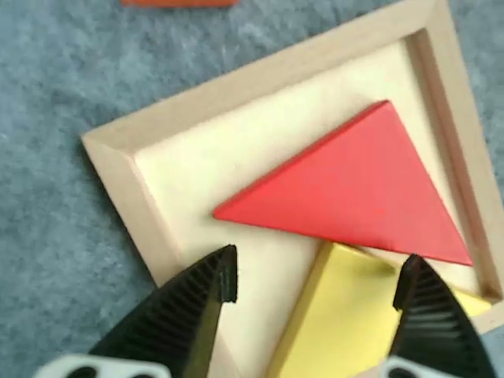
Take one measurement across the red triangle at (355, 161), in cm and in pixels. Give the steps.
True size ≈ 4.5 cm
Edge pixels: (341, 242), (365, 110)
Size in the image = √((365 − 341)² + (242 − 110)²) = 134 px
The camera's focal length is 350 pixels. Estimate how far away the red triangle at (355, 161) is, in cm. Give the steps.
Distance from the camera = focal length × true size / size in the image = 350 × 4.5 / 134 = 11.8 cm
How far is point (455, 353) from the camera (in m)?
0.078
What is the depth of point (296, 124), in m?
0.119
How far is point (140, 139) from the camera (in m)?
0.107
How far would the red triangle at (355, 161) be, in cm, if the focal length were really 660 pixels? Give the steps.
Distance from the camera = focal length × true size / size in the image = 660 × 4.5 / 134 = 22.2 cm
